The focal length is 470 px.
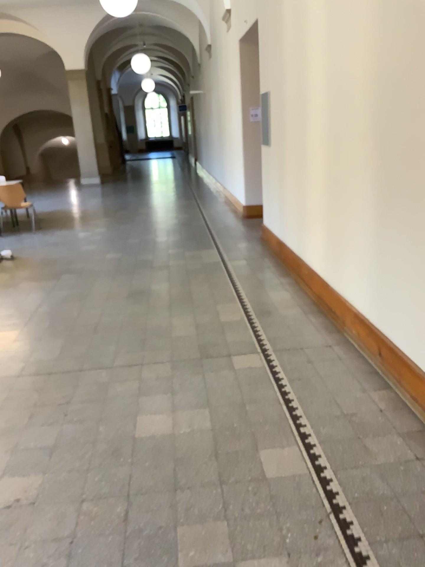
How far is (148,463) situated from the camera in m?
2.25

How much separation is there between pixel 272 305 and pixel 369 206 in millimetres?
1408

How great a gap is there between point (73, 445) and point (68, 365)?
35.6 inches

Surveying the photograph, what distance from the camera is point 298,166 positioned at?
4.40 meters

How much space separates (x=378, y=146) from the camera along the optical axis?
2729 millimetres

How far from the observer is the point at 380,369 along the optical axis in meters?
2.86

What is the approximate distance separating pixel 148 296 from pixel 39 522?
8.72 feet

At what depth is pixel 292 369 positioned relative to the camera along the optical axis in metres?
2.99

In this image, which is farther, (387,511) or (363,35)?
(363,35)

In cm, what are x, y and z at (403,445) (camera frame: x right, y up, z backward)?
(90, -79, -224)

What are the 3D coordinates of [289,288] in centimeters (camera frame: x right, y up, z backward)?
(75, -10, -450)

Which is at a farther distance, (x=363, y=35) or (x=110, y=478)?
(x=363, y=35)

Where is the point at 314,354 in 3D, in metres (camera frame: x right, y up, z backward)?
(0.69, -0.51, -3.16)

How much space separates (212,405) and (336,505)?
935 mm

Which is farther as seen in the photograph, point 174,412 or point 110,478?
point 174,412

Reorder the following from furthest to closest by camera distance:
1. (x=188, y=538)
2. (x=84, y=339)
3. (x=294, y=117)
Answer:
(x=294, y=117)
(x=84, y=339)
(x=188, y=538)

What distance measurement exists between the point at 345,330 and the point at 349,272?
16.3 inches

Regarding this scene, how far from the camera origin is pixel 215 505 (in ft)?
6.45

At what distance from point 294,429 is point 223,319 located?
1551 mm

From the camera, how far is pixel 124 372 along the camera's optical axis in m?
3.10

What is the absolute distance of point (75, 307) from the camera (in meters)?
4.28

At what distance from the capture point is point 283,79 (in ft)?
15.6

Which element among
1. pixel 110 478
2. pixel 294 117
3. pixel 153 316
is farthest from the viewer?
pixel 294 117
